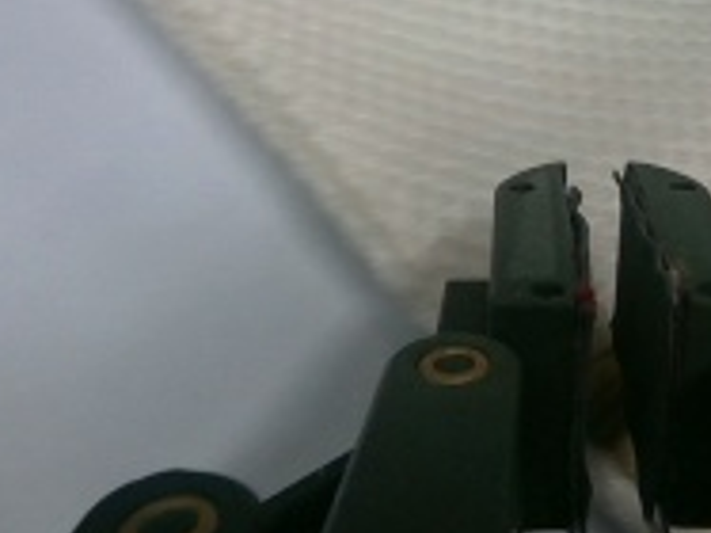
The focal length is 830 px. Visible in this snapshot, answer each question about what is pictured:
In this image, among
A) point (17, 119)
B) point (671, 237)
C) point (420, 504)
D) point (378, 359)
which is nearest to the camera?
point (420, 504)

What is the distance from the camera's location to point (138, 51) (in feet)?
0.477

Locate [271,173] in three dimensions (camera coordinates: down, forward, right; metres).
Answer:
(-0.015, 0.134, -0.013)

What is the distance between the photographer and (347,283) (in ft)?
0.415

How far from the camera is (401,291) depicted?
0.123 metres

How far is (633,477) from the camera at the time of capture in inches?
3.76

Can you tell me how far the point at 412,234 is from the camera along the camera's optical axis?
12.6 centimetres

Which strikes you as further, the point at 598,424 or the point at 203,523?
the point at 598,424

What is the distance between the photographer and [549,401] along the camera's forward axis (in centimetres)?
7.6

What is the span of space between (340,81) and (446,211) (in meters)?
0.029

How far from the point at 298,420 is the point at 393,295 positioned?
0.022m

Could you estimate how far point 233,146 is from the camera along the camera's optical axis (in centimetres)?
13.7

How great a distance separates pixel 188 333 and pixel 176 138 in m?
0.032

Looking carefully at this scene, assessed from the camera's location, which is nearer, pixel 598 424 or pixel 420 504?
pixel 420 504

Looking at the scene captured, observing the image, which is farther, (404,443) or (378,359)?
(378,359)

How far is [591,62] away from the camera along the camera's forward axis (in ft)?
0.443

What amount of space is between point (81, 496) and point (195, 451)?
0.049 feet

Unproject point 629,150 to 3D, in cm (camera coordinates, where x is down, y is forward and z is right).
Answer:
(-1.9, 12.8, 4.4)

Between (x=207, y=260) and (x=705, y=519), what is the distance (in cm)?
8.1

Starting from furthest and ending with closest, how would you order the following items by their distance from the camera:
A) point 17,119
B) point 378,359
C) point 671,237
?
point 17,119, point 378,359, point 671,237

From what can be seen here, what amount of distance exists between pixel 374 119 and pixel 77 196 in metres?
0.046

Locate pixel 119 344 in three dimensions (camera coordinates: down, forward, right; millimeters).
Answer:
(11, 126, -32)

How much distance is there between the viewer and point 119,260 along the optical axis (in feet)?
0.431
